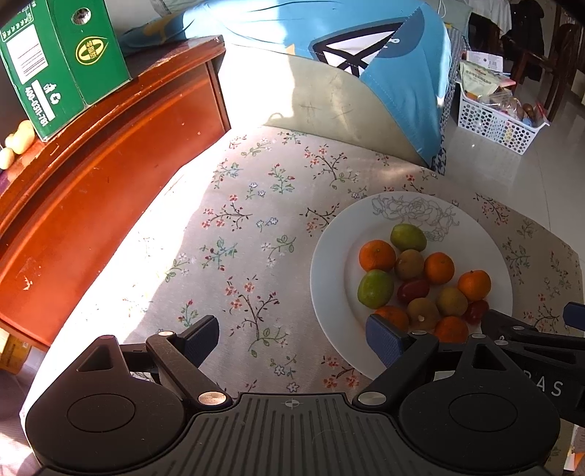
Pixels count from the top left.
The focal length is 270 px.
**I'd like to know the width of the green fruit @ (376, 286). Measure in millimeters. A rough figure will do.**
Roughly 28 mm

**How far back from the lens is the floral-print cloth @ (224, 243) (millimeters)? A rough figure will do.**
Roughly 288 mm

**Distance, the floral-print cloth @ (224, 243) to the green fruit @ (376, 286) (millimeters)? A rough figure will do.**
Roughly 165 mm

